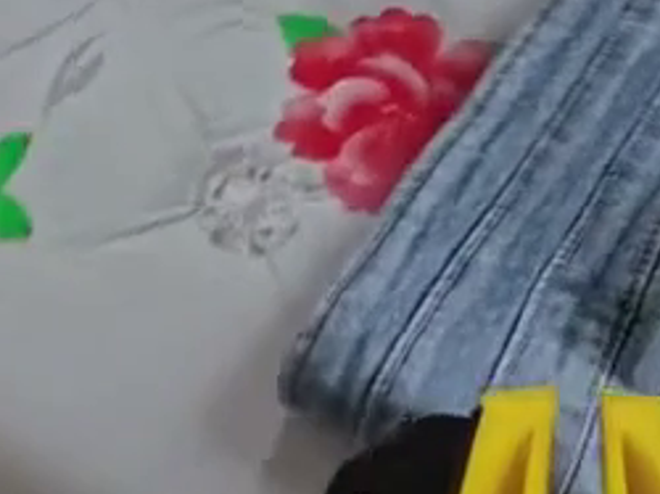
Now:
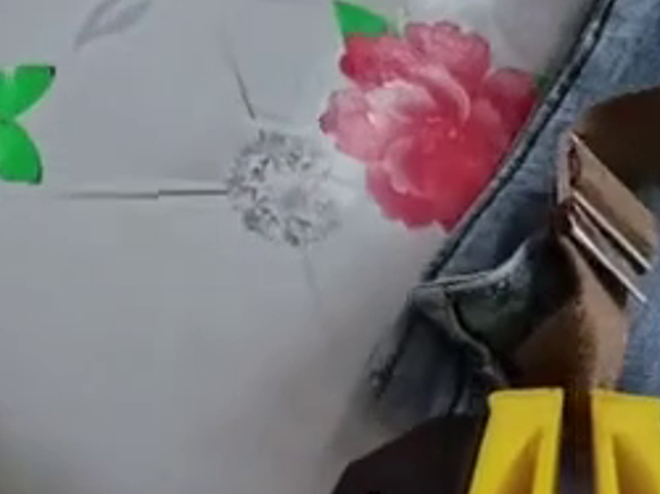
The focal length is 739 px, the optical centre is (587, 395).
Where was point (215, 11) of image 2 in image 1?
[167, 51]
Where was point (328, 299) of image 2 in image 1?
[299, 300]
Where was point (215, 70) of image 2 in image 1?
[172, 105]
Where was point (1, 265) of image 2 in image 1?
[9, 317]
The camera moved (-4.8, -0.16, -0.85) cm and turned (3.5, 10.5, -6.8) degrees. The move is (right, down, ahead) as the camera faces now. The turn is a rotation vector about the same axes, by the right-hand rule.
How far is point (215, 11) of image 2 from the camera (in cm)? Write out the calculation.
In image 1: (167, 51)
Lens distortion: too large to triangulate
Estimated depth ≈ 20.1 cm
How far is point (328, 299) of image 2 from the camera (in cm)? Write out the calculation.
In image 1: (299, 300)
Lens distortion: too large to triangulate
Estimated depth ≈ 20.8 cm
